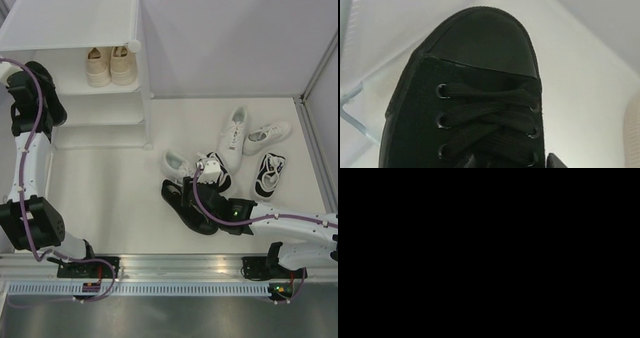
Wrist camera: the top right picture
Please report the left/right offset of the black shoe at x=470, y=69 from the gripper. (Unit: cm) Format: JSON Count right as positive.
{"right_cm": -1.9}
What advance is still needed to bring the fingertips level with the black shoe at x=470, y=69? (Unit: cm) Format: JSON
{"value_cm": 3.4}
